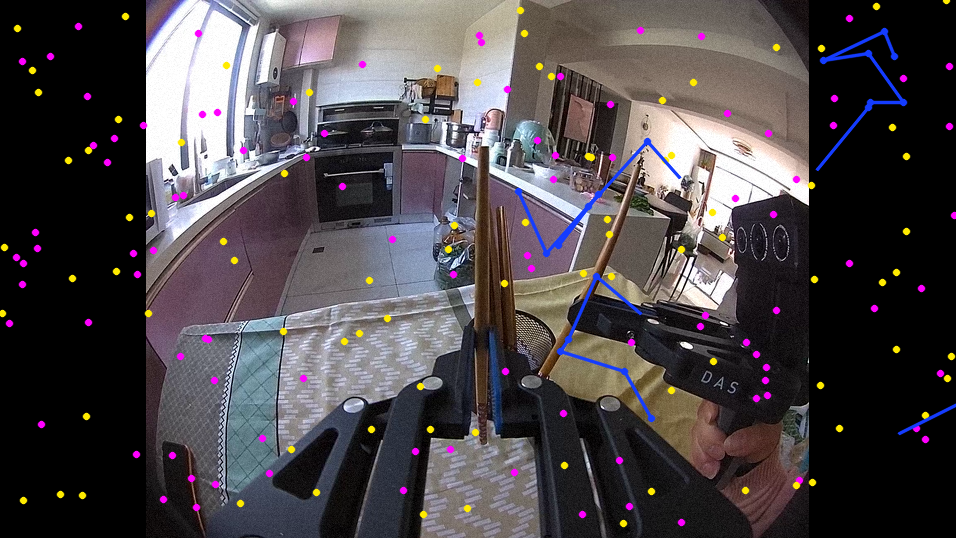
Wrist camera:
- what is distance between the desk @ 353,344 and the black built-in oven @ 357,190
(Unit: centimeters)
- About 220 cm apart.
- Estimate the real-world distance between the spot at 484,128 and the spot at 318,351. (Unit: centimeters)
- Estimated: 191 cm.
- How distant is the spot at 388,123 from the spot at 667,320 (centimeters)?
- It's about 273 cm.
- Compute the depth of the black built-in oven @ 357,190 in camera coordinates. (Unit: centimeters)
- Estimated at 211 cm.
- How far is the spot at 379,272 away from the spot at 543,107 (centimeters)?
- Estimated: 295 cm.
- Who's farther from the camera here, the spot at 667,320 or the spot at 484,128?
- the spot at 484,128
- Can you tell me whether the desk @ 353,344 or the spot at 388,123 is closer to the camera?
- The desk @ 353,344.
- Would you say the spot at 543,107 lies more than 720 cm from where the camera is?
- Nope.
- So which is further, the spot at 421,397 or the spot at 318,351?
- The spot at 318,351.
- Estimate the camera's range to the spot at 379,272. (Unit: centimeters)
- It's 171 cm away.
